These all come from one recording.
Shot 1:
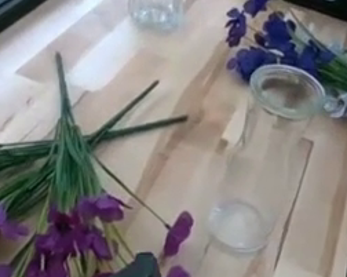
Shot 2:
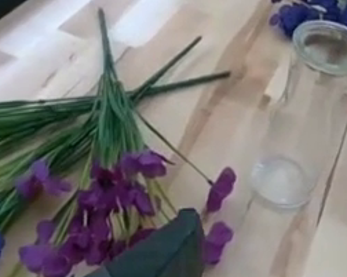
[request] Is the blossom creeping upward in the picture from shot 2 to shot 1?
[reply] No
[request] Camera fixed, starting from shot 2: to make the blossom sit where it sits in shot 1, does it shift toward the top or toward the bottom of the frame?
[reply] Toward the bottom
